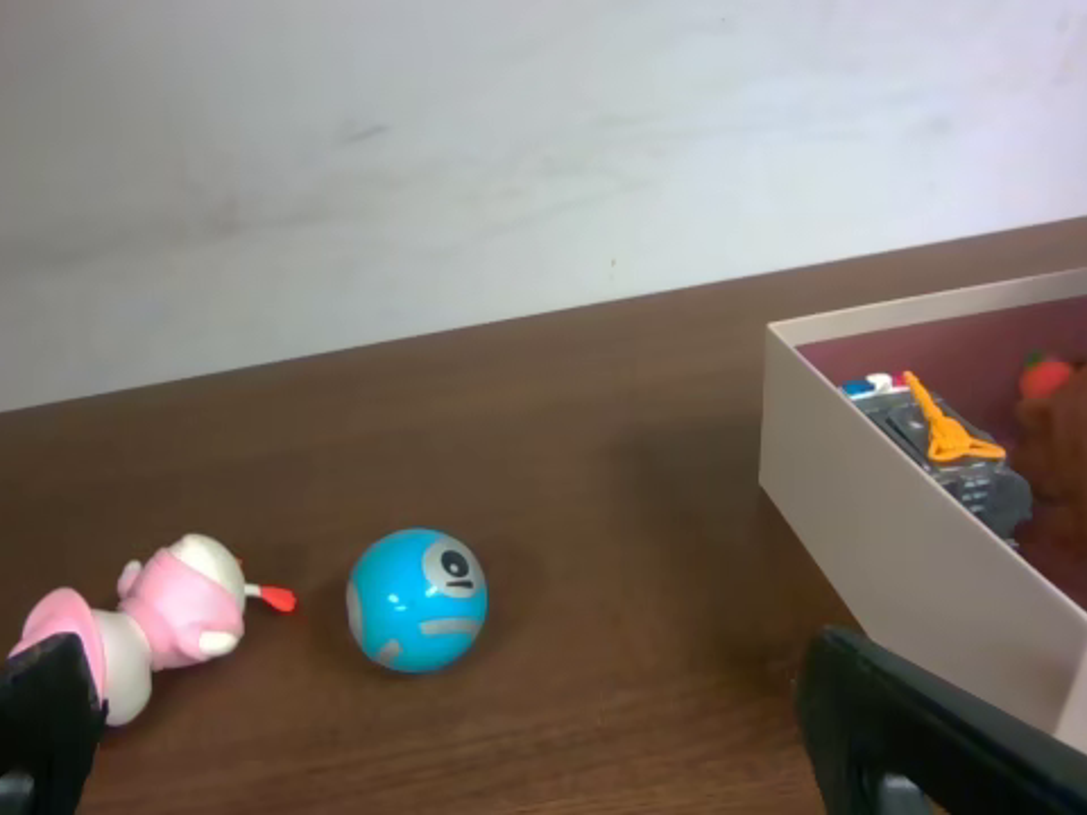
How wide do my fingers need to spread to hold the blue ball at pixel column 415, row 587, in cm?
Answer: approximately 5.6cm
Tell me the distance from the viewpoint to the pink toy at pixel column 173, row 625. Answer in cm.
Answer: approximately 32.0cm
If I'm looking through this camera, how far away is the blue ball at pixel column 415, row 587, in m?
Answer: approximately 0.288m
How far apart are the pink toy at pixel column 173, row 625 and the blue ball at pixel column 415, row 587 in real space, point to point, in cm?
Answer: approximately 11.5cm
